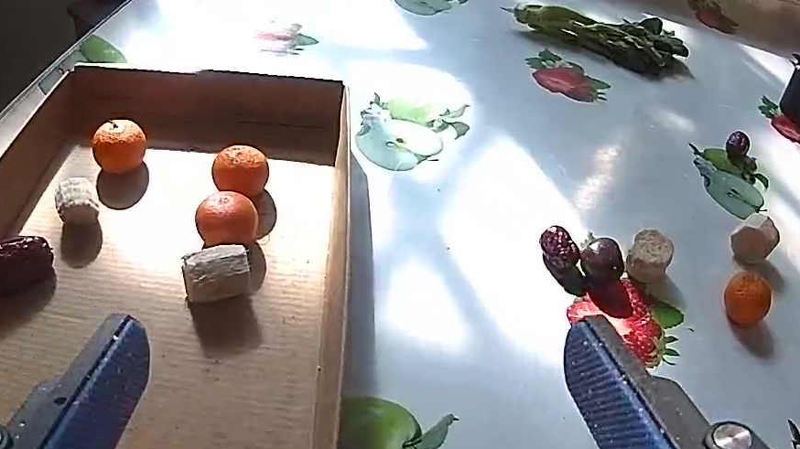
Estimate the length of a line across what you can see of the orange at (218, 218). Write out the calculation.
True span ≈ 3.3 cm
Endpoints: (195, 219), (257, 217)
Span in pixels = √((257 − 195)² + (219 − 217)²) = 62 px
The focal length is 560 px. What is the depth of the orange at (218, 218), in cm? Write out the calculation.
Distance = focal length × true span ÷ span in pixels = 560 × 3.3 ÷ 62 = 29.8 cm
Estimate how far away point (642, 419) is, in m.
0.08
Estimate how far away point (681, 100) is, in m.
0.47
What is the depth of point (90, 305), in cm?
25.7
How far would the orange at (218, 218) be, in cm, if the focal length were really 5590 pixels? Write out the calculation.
Distance = focal length × true span ÷ span in pixels = 5590 × 3.3 ÷ 62 = 297.5 cm
